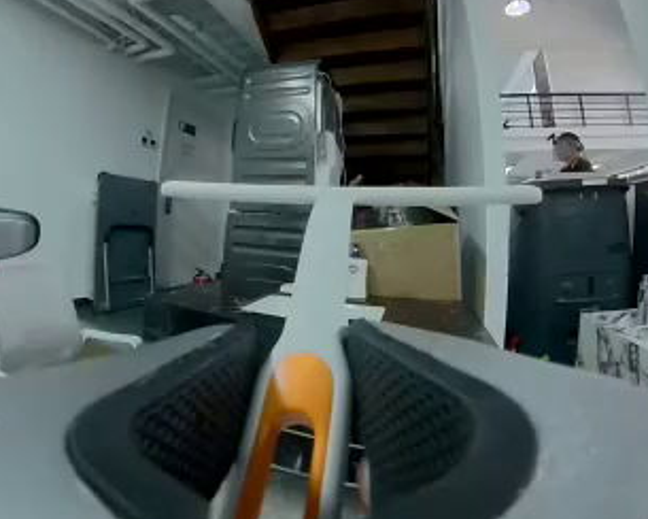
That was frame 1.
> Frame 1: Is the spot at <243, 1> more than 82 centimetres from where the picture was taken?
yes
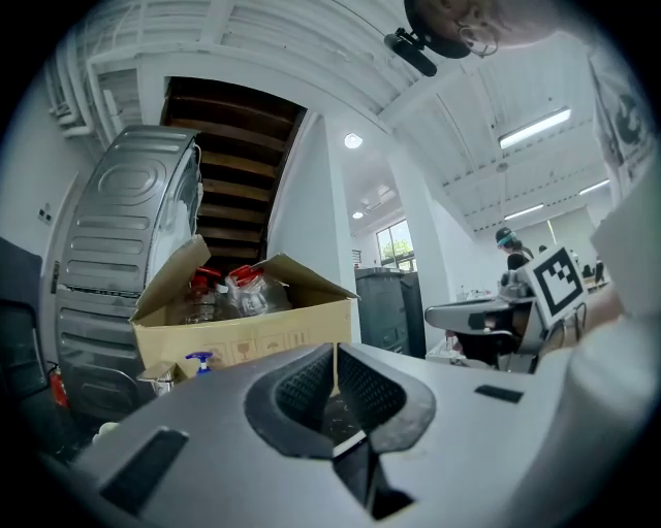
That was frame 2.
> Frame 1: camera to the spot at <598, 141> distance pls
468 centimetres
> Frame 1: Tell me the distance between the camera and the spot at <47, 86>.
165 centimetres
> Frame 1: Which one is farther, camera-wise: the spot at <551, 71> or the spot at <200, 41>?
the spot at <551, 71>
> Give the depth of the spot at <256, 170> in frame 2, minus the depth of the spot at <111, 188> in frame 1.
-88 centimetres
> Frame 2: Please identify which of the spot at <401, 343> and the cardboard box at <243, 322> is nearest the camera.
the cardboard box at <243, 322>
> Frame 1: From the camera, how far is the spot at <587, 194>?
125 centimetres
